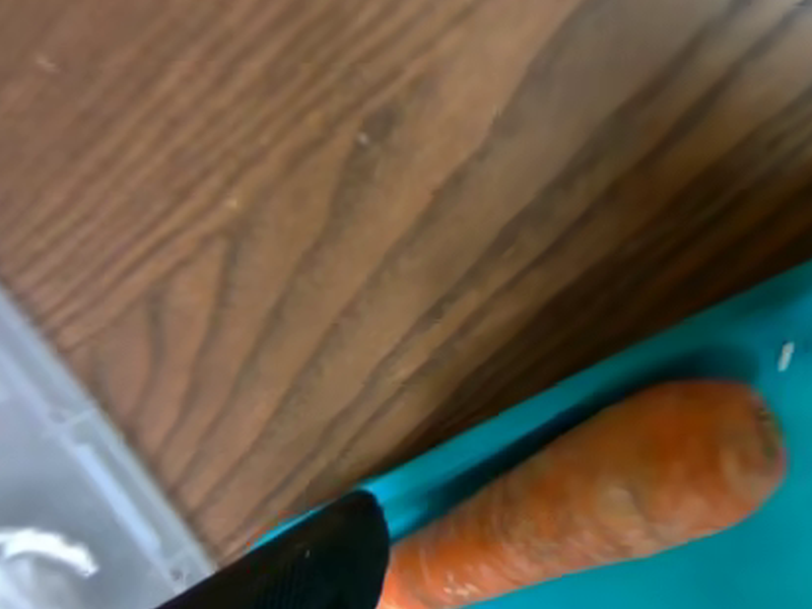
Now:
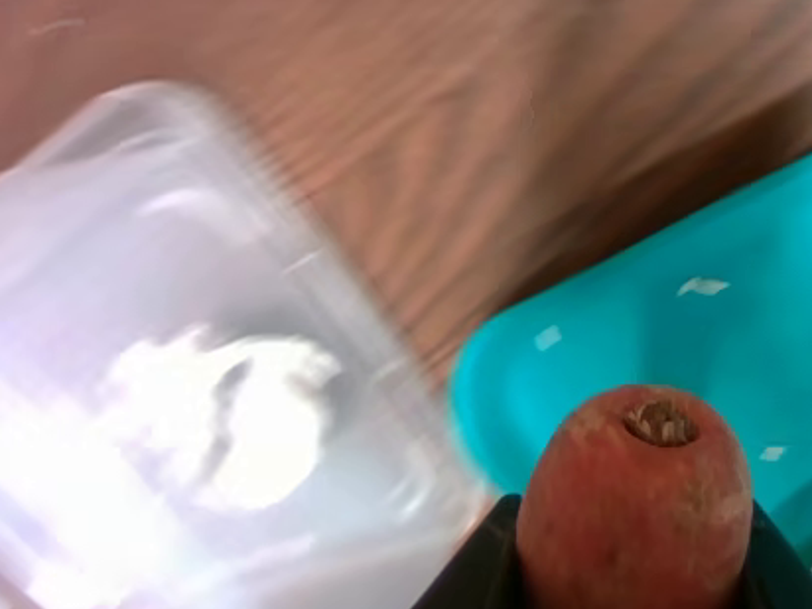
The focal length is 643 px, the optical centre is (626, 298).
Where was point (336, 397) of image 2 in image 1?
[89, 602]
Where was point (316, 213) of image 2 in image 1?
[83, 368]
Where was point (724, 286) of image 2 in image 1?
hidden
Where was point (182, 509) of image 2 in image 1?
out of view
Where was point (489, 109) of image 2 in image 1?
[268, 252]
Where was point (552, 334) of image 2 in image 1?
hidden
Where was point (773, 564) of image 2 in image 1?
on the gripper
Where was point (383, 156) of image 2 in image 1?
[154, 304]
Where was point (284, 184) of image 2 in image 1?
[45, 332]
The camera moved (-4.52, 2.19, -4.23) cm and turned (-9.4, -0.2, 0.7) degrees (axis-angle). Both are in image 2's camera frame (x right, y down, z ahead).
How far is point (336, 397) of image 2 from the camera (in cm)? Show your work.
In image 1: (89, 602)
Lens distortion: small
Without the rotation = (89, 602) rotated by (9.4, 0.2, -0.7) degrees = (128, 487)
Disparity in x = 128 - 336 = -208 px
Pixels from centre = 128 - 626 = -498 px
Depth = (focal length * move right - pixels from centre * move ahead) / disparity = (643 * (-4.52) - (-498) * (-4.23)) / (-208) = (-2906.36 - 2106.54) / (-208) = -5012.9 / (-208) = 24.1 cm
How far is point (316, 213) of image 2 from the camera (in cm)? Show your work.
In image 1: (83, 368)
Lens distortion: too large to triangulate
Depth by eye ≈ 22.4 cm
